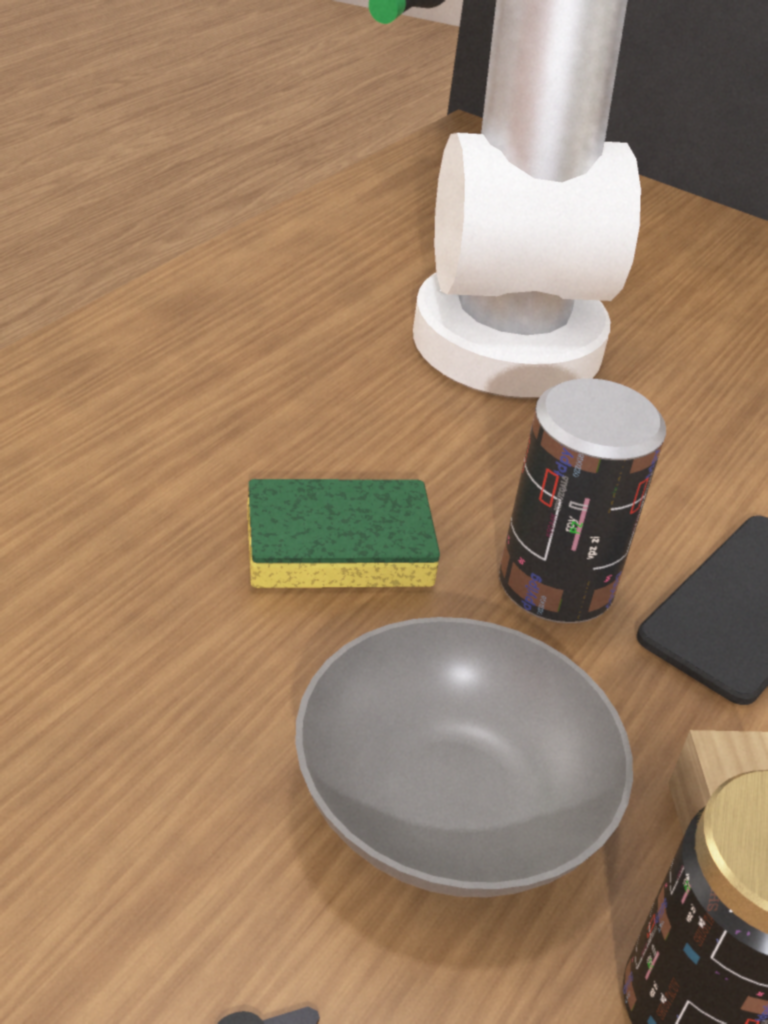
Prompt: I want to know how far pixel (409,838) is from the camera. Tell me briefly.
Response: 21.4 inches or so.

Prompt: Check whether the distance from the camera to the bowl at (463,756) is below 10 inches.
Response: No.

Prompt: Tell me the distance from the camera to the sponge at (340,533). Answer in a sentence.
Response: The sponge at (340,533) sits about 26.2 inches away.

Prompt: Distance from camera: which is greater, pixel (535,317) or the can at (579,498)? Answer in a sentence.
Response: Pixel (535,317) is the farther one.

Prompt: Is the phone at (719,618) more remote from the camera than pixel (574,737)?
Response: Yes.

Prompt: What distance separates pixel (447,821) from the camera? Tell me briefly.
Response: 21.8 inches or so.

